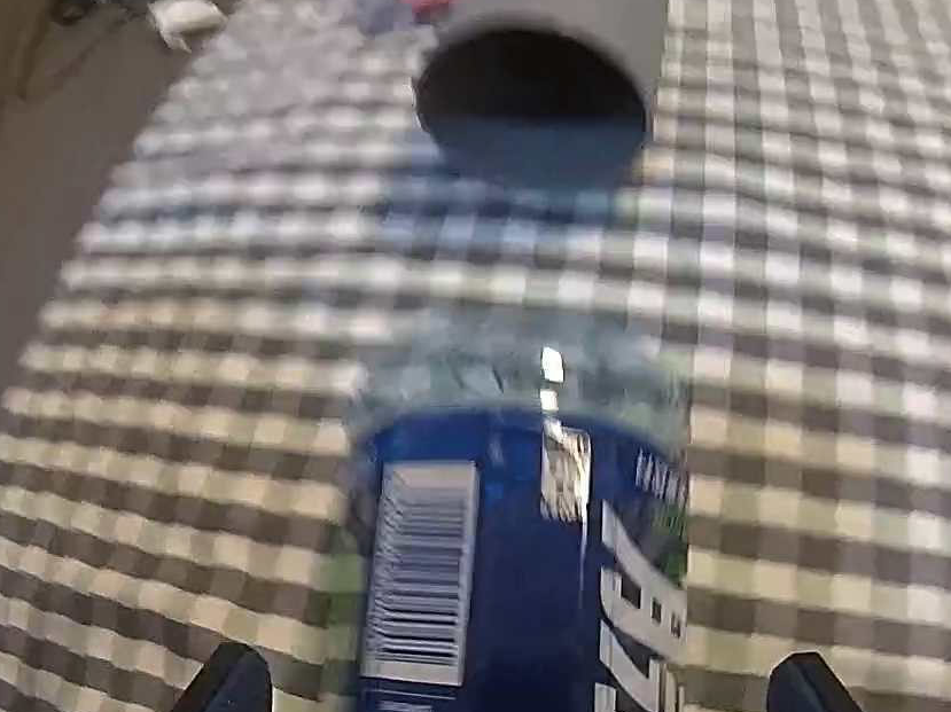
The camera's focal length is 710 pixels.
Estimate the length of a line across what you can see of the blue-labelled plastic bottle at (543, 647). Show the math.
Real span ~ 5.3 cm
Edge pixels: (354, 629), (677, 660)
Apparent span = sqrt((677 - 354)**2 + (660 - 629)**2) = 324 px
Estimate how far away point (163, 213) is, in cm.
24.4
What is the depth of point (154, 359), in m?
0.216
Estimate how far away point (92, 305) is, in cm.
23.2
